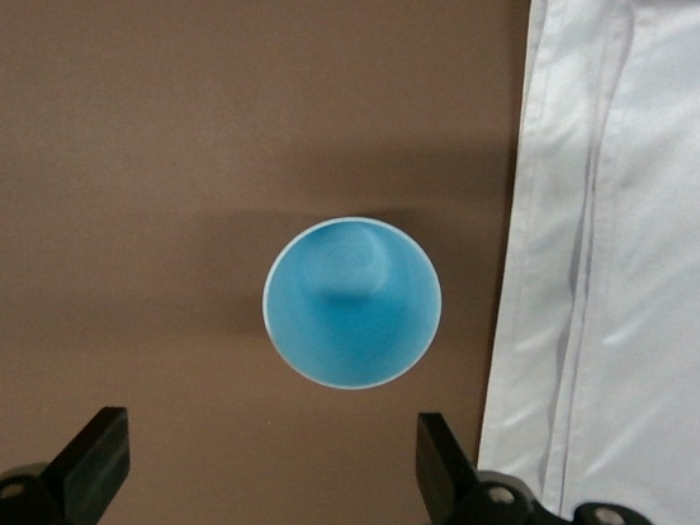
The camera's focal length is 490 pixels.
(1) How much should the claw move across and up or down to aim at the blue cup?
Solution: 3.9 cm right, 2.4 cm up
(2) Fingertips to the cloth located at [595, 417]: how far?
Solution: 23.6 cm
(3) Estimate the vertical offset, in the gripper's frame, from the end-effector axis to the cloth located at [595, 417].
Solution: 5.3 cm down
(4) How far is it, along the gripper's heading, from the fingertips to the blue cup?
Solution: 13.3 cm
